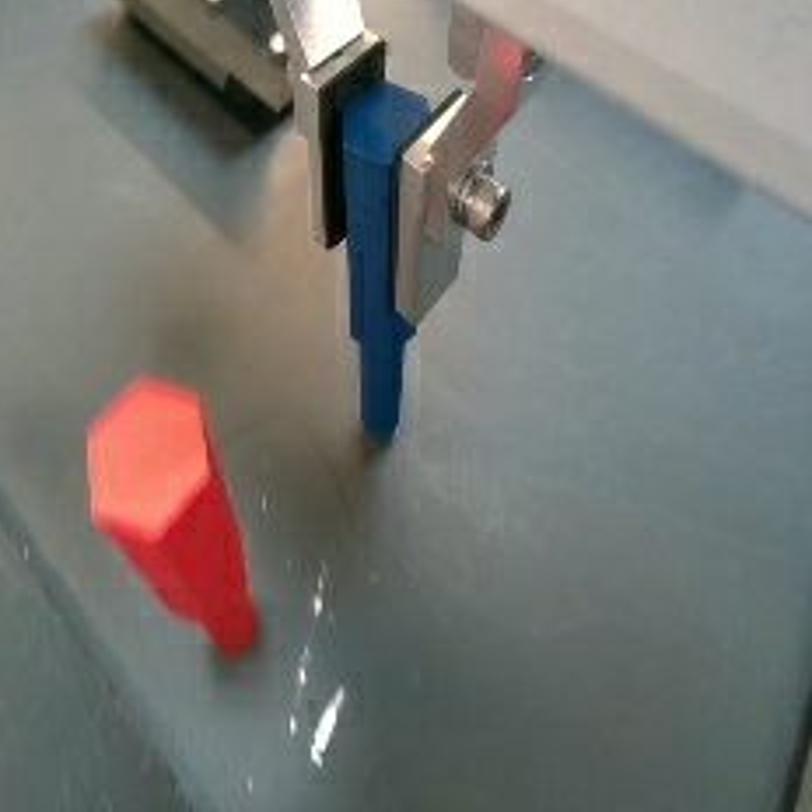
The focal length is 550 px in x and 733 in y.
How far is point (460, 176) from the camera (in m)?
0.114
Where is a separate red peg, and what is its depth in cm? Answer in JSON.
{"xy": [155, 484], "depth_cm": 9.3}
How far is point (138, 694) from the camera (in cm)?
16.9
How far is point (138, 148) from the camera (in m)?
0.265
